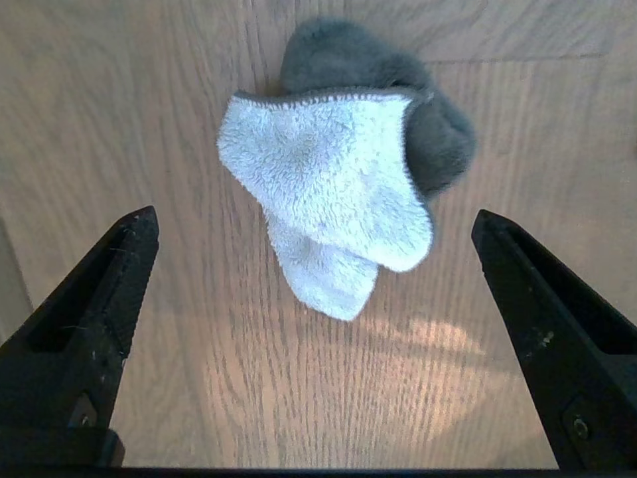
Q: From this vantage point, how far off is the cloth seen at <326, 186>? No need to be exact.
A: 19 centimeters or so.
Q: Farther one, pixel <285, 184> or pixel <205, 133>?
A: Pixel <205, 133> sits farther back.
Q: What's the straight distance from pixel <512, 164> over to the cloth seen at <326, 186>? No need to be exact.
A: About 13 centimeters.
